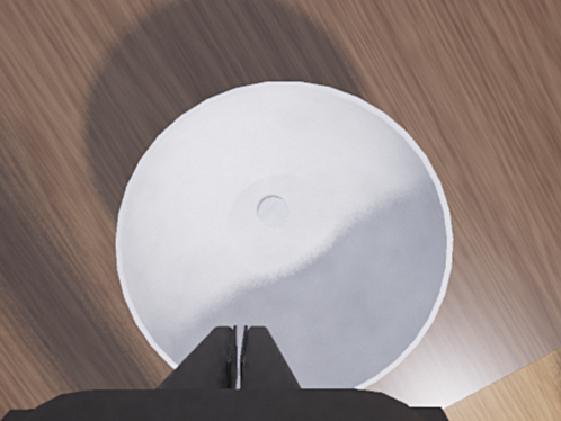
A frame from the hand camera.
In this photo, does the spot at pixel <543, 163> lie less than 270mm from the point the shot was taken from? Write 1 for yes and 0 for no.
0
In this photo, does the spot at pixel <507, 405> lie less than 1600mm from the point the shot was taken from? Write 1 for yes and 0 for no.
1
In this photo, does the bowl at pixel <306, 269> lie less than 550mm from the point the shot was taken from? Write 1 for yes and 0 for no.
1
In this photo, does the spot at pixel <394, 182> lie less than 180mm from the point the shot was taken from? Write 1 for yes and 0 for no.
0
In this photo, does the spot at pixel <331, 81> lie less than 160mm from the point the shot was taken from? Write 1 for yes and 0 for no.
0
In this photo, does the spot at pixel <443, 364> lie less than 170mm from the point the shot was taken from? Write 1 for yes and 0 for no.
0
